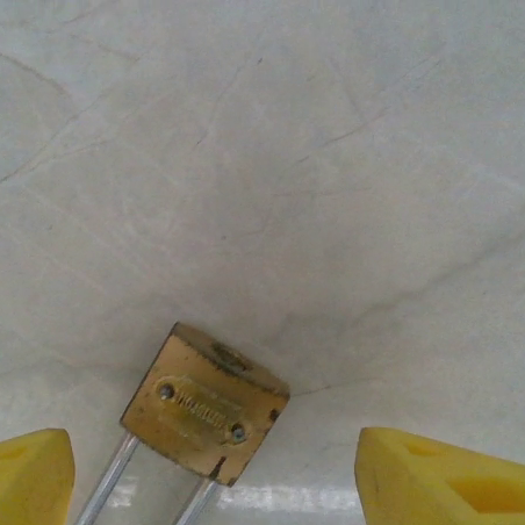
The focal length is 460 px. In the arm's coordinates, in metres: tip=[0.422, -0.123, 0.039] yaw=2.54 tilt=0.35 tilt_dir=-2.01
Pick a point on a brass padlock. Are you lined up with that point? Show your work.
Brass padlock: at (205, 402)
Where the gripper would land: (214, 444)
Gap right in the image ≈ -0.003 m
Gap up in the image ≈ 0.009 m
Image right, in the arm's axes = (cos(yaw), sin(yaw)) = (cos(2.54), sin(2.54)) = (-0.824, 0.566)
Image up, in the arm's axes = (-sin(yaw), cos(yaw)) = (-0.566, -0.824)
Move = gap right × image right + gap up × image up = -0.003 × (-0.824, 0.566) + 0.009 × (-0.566, -0.824) = (-0.003, -0.009) m
New position = tip + move = (0.422, -0.123) + (-0.003, -0.009) = (0.419, -0.132) m
Distance to move = √((-0.003)² + (-0.009)²) = 0.009 m
Lined up (within 0.02 m)? 0.009 < 0.02, so yes
